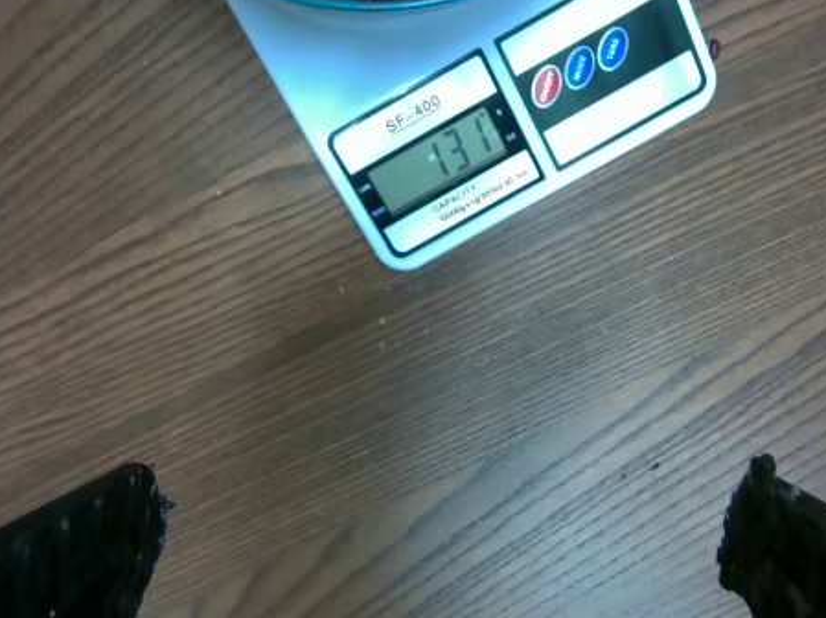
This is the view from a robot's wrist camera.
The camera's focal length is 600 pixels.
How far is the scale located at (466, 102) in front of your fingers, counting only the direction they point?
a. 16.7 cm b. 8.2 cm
a. 16.7 cm

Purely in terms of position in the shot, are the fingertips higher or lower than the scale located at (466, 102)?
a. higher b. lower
b. lower

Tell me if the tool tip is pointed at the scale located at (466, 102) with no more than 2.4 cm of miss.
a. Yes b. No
b. No

